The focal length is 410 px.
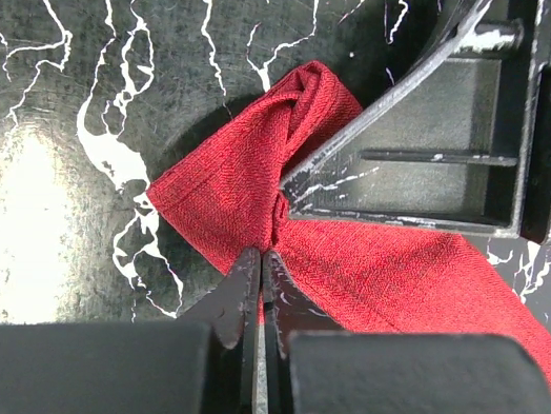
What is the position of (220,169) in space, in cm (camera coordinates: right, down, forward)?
(-2.1, -1.4, 15.4)

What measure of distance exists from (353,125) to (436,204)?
0.040m

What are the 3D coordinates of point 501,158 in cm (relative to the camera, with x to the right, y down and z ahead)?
(7.1, -1.5, 12.9)

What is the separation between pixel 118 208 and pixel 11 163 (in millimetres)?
39

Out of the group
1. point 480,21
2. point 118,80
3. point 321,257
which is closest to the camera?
point 480,21

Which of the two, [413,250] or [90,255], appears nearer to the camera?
[90,255]

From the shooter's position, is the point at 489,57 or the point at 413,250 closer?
the point at 489,57

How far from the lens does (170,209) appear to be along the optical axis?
0.156 metres

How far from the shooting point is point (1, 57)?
0.444 feet

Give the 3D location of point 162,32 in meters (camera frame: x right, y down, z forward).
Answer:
(-0.042, -0.064, 0.149)

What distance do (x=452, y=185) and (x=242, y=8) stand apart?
4.01 inches

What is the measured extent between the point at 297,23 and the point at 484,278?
0.146m

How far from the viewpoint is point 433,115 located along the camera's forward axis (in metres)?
0.136

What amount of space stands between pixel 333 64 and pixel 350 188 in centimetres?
5.9

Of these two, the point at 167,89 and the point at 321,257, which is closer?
the point at 167,89

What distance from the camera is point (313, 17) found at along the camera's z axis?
0.166 m

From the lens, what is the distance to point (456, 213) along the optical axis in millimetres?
142

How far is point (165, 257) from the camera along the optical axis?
163mm

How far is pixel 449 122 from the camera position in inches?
5.36

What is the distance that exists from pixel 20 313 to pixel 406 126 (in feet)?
0.506

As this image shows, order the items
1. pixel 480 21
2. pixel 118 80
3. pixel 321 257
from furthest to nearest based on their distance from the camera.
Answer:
pixel 321 257 → pixel 118 80 → pixel 480 21

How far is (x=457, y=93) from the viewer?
13.4 cm

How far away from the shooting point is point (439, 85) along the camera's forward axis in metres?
0.134
